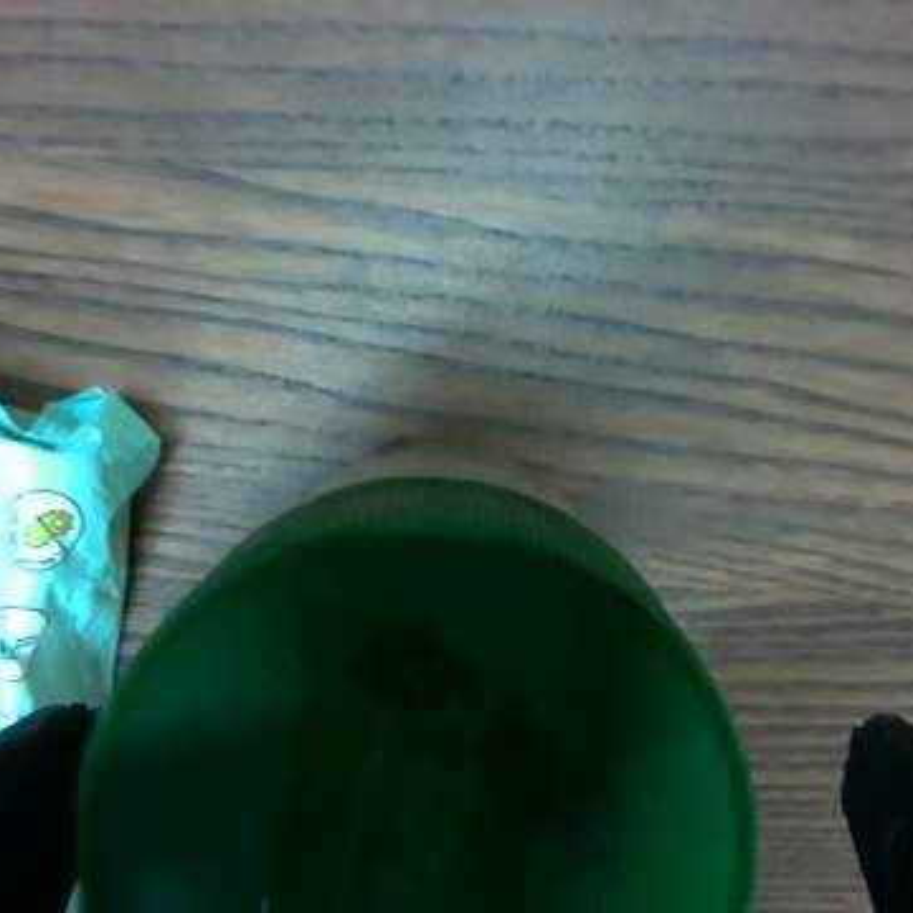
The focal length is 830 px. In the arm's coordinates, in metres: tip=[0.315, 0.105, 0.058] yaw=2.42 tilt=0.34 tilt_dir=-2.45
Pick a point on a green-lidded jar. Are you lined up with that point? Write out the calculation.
Green-lidded jar: at (419, 731)
Where the gripper would land: (475, 755)
Gap right in the image ≈ -0.006 m
Gap up in the image ≈ 0.008 m
Image right, in the arm's axes = (cos(yaw), sin(yaw)) = (cos(2.42), sin(2.42)) = (-0.751, 0.661)
Image up, in the arm's axes = (-sin(yaw), cos(yaw)) = (-0.661, -0.751)
Move = gap right * image right + gap up * image up = -0.006 * (-0.751, 0.661) + 0.008 * (-0.661, -0.751) = (-0.001, -0.010) m
Goal = tip + move = (0.315, 0.105) + (-0.001, -0.010) = (0.314, 0.095) m
Length of the move = sqrt((-0.001)^2 + (-0.010)^2) = 0.010 m
Lined up (within 0.02 m)? 0.010 < 0.02, so yes
